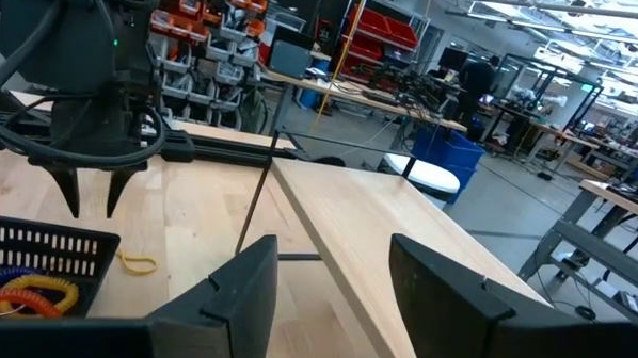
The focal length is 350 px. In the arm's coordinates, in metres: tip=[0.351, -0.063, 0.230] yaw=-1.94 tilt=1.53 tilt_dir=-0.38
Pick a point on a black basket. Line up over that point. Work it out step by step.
Black basket: pixel (2, 242)
Spot straight below the gripper: below the image
Error right in the image ~ -0.239 m
Error up in the image ~ 0.174 m
Image right, in the arm's axes = (cos(yaw), sin(yaw)) = (cos(-1.94), sin(-1.94)) = (-0.361, -0.933)
Image up, in the arm's axes = (-sin(yaw), cos(yaw)) = (0.933, -0.361)
Move = error right * image right + error up * image up = -0.239 * (-0.361, -0.933) + 0.174 * (0.933, -0.361) = (0.249, 0.160) m
New position = tip + move = (0.351, -0.063) + (0.249, 0.160) = (0.600, 0.097) m
Distance to move = sqrt(0.249**2 + 0.160**2) = 0.296 m
Lined up before moving (within 0.02 m)? 0.296 >= 0.02, so no
